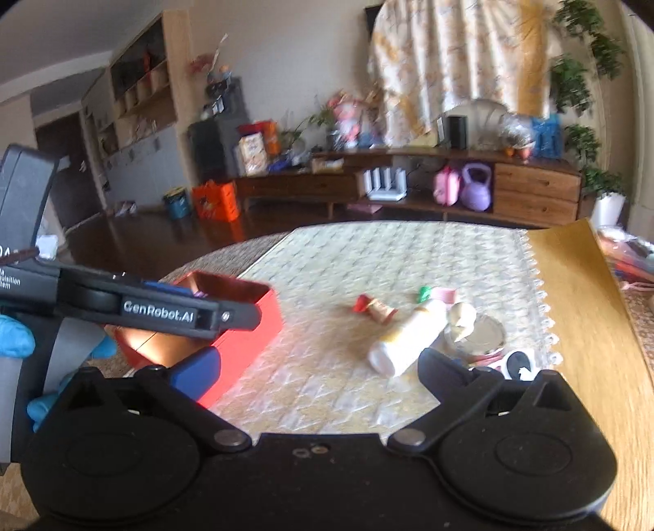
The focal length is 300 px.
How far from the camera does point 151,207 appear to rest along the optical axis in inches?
134.91

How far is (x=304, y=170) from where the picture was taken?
2039 mm

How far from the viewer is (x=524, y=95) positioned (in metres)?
1.185

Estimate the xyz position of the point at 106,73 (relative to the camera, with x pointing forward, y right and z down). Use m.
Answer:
(2.761, -3.082, -2.952)

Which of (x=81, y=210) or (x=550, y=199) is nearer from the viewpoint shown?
(x=550, y=199)

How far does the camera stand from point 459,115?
1.547 metres

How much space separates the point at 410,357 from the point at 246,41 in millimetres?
2788

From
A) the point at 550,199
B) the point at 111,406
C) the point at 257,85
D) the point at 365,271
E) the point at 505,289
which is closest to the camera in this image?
the point at 111,406

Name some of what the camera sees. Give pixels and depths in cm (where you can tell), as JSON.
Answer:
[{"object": "white bottle", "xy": [409, 336], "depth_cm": 30.9}, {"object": "red box", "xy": [255, 335]}]

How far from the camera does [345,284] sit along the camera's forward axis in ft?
1.608

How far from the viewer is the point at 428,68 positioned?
1415 mm

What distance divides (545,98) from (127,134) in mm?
4650

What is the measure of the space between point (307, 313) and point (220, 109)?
8.422ft

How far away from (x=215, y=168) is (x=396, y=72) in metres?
1.714

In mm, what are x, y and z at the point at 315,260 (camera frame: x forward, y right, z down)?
(577, -10, -35)

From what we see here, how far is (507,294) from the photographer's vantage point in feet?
1.312

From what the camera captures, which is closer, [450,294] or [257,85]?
[450,294]

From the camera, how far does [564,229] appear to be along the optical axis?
19.27 inches
